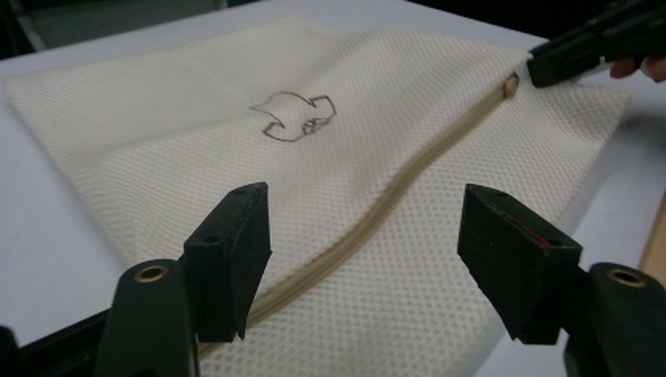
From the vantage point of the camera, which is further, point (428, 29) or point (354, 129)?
point (428, 29)

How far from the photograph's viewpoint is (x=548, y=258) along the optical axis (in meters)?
0.068

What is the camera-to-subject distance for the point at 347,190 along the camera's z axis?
200 millimetres

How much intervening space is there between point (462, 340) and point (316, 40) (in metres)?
0.352

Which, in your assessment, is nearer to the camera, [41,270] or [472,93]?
[41,270]

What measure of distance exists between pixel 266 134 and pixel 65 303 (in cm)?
15.1

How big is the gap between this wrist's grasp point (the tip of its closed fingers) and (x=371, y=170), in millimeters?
99

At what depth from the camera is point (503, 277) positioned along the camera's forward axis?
0.081m

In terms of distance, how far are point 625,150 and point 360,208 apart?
0.224 meters

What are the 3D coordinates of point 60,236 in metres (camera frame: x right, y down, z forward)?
(-0.139, 0.025, 0.173)

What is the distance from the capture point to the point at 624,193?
0.726 ft

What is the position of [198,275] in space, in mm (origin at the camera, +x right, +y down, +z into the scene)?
(-28, 18, 71)

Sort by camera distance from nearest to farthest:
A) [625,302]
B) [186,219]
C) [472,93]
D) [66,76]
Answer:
[625,302] < [186,219] < [472,93] < [66,76]

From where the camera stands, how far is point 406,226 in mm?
179

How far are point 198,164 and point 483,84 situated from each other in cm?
19.7

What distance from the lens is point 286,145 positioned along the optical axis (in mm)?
241

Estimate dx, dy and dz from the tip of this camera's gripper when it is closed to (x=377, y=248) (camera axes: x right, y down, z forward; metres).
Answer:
(0.013, 0.024, 0.060)

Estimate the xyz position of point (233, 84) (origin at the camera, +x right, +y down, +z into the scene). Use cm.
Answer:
(-8.9, -9.4, 30.7)

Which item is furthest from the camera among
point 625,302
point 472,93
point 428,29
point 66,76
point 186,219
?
point 428,29

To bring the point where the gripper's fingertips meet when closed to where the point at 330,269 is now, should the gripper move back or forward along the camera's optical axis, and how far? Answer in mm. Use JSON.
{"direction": "forward", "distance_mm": 50}

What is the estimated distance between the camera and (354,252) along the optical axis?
0.170 m

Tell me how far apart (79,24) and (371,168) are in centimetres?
154.9

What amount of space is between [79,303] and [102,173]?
0.086 m

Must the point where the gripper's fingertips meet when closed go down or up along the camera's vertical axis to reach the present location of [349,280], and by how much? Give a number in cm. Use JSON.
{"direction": "down", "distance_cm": 3.7}

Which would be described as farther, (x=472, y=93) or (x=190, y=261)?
(x=472, y=93)

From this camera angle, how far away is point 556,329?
72mm

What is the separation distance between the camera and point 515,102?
23.8 centimetres
